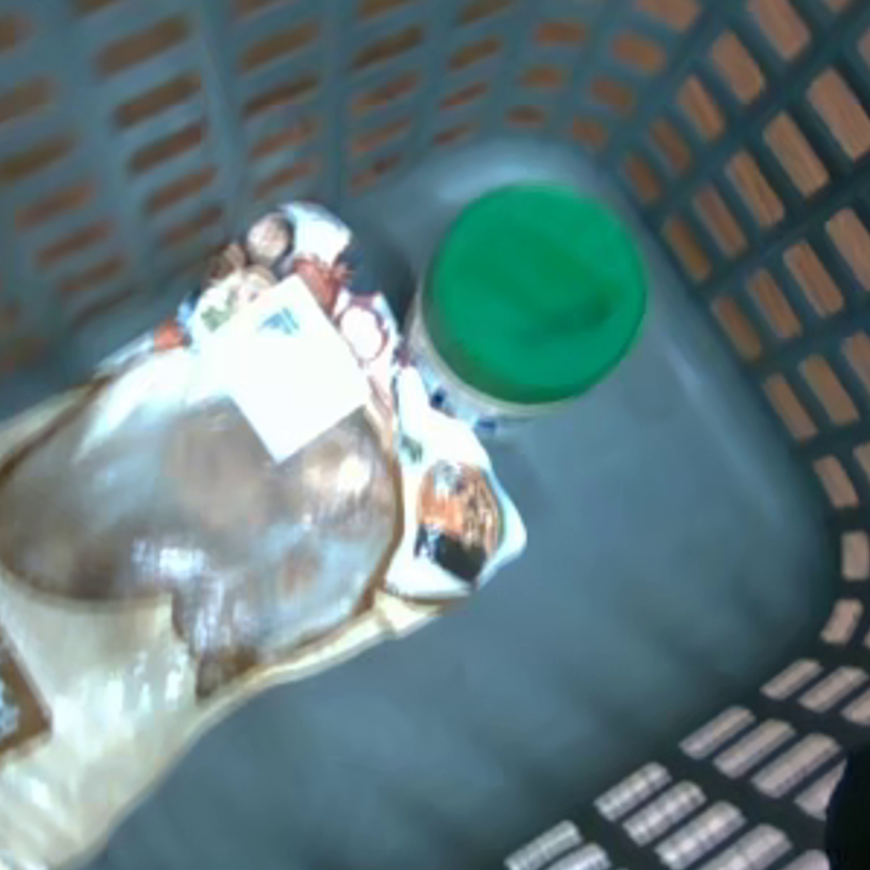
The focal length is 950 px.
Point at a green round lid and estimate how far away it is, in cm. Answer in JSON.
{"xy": [533, 301], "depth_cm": 28.3}
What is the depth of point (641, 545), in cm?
35.6
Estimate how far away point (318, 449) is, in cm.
32.2
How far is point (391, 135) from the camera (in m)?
0.327
